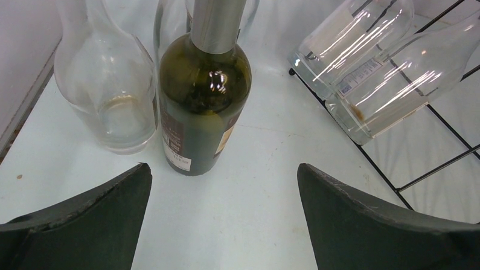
> Which side would I find the green bottle at (203, 94) on relative to my fingers, left or right?
left
> how far till the fingertips are even with the green bottle at (203, 94)
(in millimetres)
57
